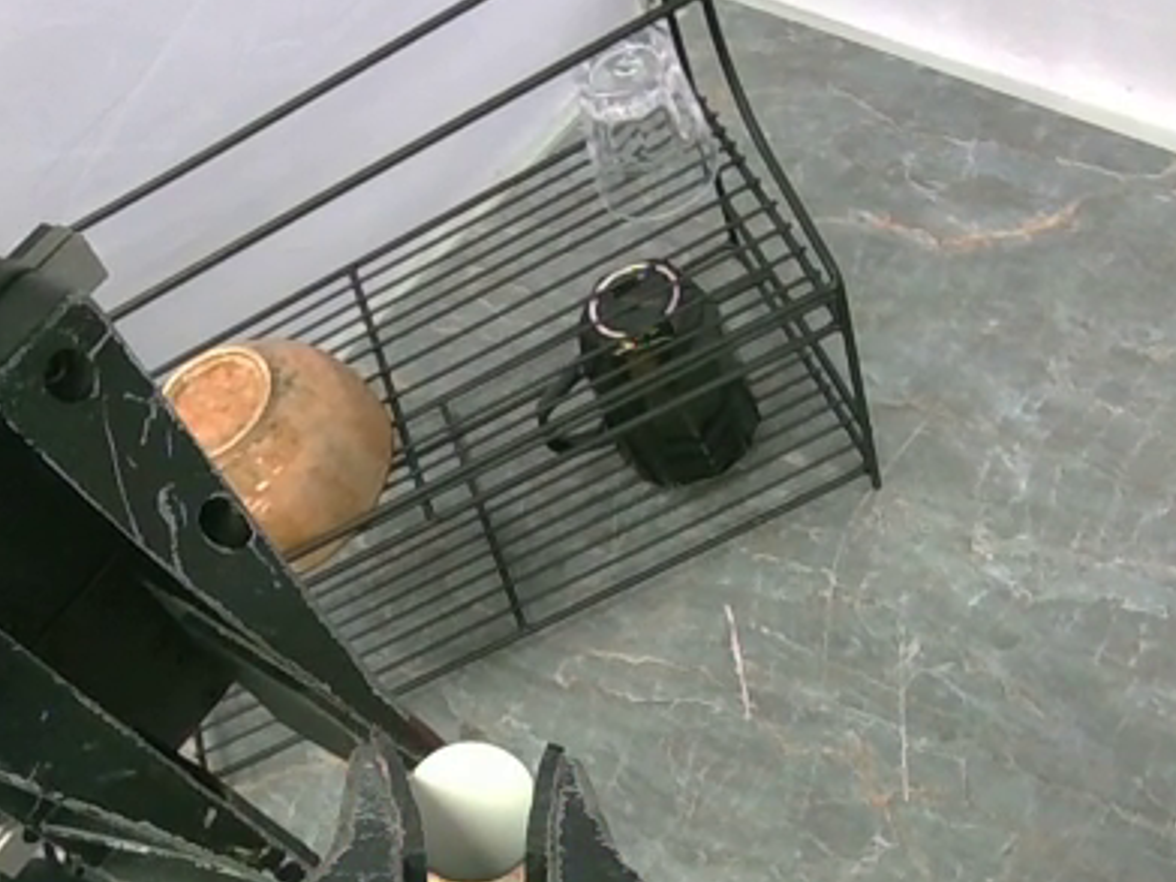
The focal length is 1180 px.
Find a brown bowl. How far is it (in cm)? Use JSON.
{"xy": [272, 431], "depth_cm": 54.5}
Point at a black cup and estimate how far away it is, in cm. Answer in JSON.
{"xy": [663, 374], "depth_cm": 57.4}
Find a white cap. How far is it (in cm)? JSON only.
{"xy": [473, 793], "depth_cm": 12.9}
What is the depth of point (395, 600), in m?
0.725
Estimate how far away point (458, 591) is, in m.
0.712
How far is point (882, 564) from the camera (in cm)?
62.5
